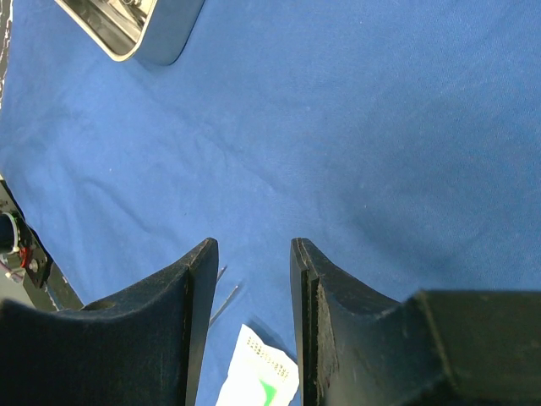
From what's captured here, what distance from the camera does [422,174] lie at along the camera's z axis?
0.619 ft

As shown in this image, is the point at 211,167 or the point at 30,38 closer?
the point at 211,167

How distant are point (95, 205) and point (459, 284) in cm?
36.4

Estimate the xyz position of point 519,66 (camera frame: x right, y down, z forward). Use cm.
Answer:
(12.2, -6.8, 16.1)

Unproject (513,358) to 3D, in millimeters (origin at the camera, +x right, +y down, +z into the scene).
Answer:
(22, 14, 30)

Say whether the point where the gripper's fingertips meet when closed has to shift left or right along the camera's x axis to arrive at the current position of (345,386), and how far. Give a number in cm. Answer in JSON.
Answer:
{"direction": "right", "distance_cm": 2.3}

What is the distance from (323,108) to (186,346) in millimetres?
173

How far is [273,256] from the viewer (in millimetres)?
249

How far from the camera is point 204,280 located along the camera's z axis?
0.12m

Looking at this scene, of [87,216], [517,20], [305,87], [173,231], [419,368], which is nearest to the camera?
[419,368]

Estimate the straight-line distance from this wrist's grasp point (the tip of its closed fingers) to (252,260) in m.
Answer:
0.11

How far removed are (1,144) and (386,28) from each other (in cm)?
57.5

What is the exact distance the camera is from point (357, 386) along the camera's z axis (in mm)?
60

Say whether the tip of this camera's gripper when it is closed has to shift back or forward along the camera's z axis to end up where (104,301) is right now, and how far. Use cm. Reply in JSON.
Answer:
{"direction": "back", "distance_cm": 7.4}

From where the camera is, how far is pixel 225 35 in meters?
0.26

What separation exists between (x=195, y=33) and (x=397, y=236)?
0.23 metres

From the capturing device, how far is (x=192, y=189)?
29.0 cm

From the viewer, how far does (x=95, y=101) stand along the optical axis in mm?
361

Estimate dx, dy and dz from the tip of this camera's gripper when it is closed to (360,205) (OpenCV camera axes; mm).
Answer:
(64, -17, 60)

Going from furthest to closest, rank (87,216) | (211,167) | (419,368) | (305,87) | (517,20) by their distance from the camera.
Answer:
(87,216) > (211,167) > (305,87) > (517,20) > (419,368)

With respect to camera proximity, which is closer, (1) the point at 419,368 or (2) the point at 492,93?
(1) the point at 419,368

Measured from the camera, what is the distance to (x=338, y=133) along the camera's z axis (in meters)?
0.21

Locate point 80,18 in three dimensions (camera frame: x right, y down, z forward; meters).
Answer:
(-0.172, -0.169, 0.296)

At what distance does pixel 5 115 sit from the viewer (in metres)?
0.49

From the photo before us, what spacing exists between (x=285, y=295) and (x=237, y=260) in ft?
0.16

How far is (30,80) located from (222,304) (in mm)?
408

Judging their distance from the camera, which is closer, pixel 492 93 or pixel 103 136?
pixel 492 93
